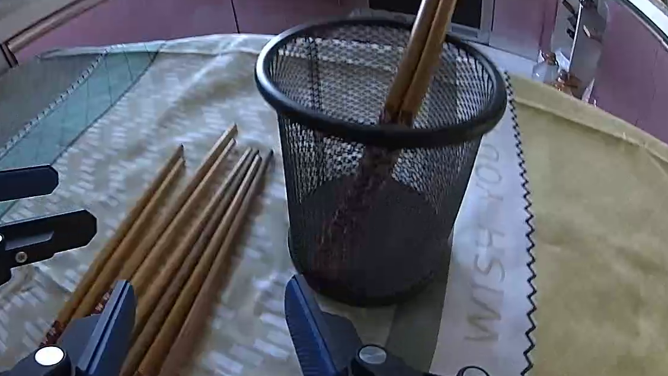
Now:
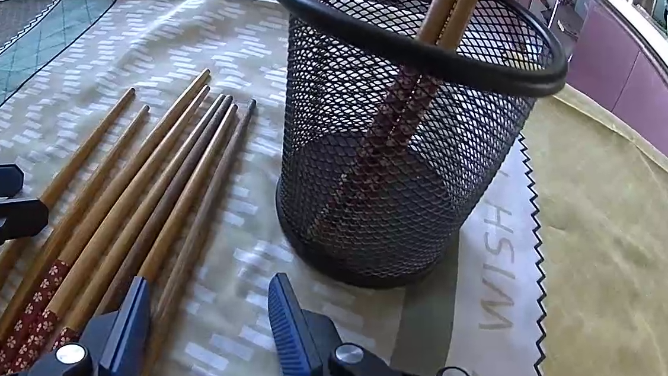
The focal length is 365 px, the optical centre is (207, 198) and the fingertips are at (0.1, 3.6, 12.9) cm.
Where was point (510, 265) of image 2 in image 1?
[499, 283]
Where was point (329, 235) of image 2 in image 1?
[327, 265]
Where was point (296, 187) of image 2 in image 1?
[298, 228]
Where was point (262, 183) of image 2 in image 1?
[277, 223]
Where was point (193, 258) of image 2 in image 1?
[216, 284]
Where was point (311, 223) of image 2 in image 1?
[311, 256]
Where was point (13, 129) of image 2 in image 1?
[70, 180]
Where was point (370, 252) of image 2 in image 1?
[362, 276]
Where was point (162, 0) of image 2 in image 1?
[195, 58]
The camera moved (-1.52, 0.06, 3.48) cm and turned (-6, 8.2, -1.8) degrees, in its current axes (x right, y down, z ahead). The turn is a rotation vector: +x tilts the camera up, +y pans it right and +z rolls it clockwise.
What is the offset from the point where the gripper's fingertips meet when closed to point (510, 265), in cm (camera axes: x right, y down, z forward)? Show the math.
Match in image 1: (499, 283)
Lens distortion: too large to triangulate
Depth by eye ≈ 11.8 cm
Right of the camera ≈ 13.4 cm
Down from the camera ≈ 3.0 cm
From the fingertips = (right, down, depth) - fingertips = (13.4, 3.0, 11.8) - (0.1, 3.6, 12.9) = (13.3, -0.6, -1.1) cm
Would closing now pinch that exact spot? no
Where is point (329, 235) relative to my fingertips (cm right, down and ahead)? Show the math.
Match in image 1: (327, 265)
Lens distortion: small
With the camera's turn undone = (327, 265) rotated by (6, -8.2, 1.8) degrees = (269, 227)
Disparity in x = 269 - 329 = -60 px
Pixels from centre = 269 - 207 = 62 px
Depth = (focal length * move right - pixels from centre * move ahead) / disparity = (365 * (-1.52) - 62 * 3.48) / (-60) = (-554.8 - 215.76) / (-60) = -770.56 / (-60) = 12.8 cm
Right of the camera ≈ 4.5 cm
Down from the camera ≈ 1.4 cm
From the fingertips = (right, down, depth) - fingertips = (4.5, 1.4, 12.8) - (0.1, 3.6, 12.9) = (4.4, -2.2, -0.1) cm
Would closing now pinch that exact spot? no
